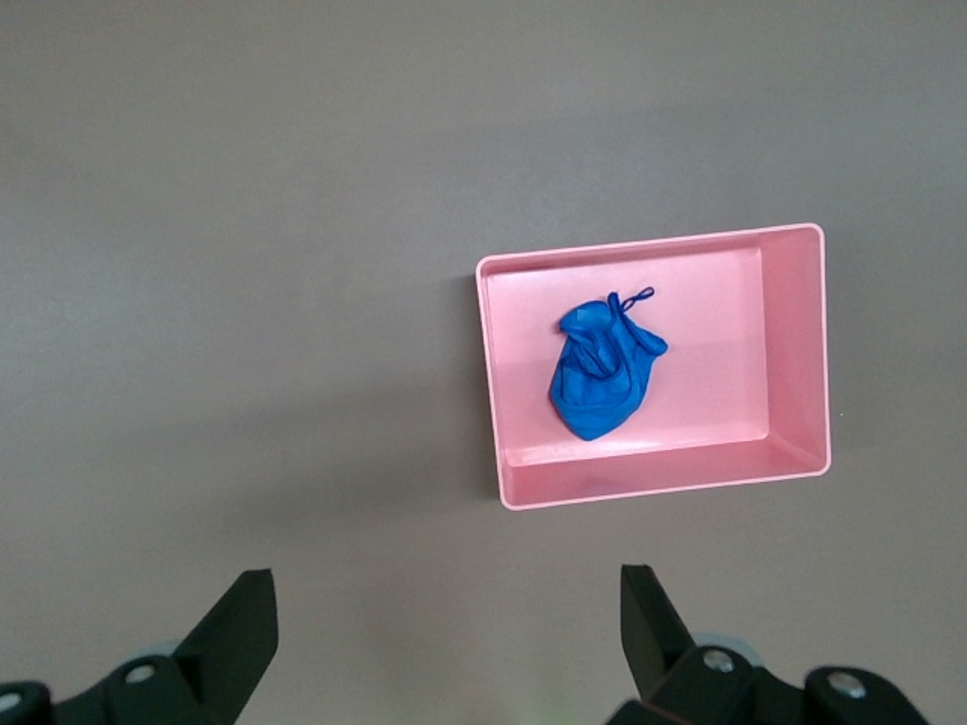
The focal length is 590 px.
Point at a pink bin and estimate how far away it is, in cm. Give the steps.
Location: (648, 484)
Edge pixels: (489, 384), (825, 348)
Size in pixels = √((825 - 489)² + (384 - 348)²) = 338 px
Actual size ≈ 33.1 cm
Depth = focal length · actual size / size in pixels = 590 · 33.1 / 338 = 57.8 cm
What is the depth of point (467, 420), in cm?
64.3
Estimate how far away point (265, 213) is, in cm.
61.1
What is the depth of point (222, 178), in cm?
60.5
